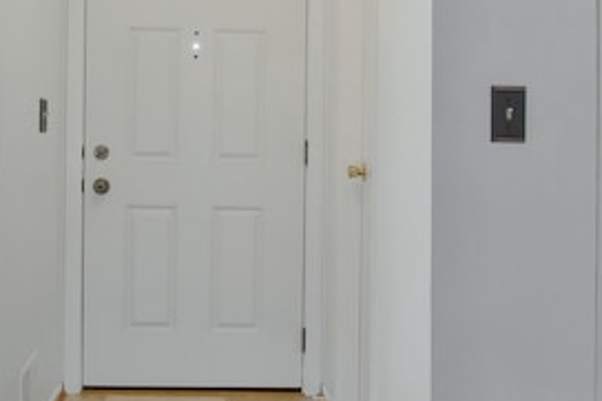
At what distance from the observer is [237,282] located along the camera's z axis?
10.2 feet

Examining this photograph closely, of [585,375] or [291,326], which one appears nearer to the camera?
[585,375]

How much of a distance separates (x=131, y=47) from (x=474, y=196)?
1.82 meters

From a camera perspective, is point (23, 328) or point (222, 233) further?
point (222, 233)

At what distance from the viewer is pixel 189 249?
3.06 metres

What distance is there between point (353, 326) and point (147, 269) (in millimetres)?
871

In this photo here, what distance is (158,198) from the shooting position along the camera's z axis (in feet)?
9.90

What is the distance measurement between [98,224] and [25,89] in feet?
2.75

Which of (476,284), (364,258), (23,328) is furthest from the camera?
(364,258)

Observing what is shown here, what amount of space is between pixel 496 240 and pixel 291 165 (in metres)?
1.56

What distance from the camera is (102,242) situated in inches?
118

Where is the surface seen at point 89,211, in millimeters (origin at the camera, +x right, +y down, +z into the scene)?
(-881, 46, 2964)

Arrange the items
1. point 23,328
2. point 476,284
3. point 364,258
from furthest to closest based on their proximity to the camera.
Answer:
point 364,258, point 23,328, point 476,284

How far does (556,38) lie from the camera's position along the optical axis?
1.62 m

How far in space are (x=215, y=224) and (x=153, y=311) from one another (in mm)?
444

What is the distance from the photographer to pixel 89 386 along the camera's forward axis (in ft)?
9.98

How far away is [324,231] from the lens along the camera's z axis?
308 centimetres

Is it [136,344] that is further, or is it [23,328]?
[136,344]

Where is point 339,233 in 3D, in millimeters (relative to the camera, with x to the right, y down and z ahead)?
(134, 120, 2841)

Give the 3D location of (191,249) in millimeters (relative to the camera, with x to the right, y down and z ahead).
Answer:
(-468, 201, 3064)

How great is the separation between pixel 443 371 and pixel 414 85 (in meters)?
0.62

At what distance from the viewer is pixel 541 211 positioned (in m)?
1.64

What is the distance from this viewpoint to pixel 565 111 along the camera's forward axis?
5.38 feet
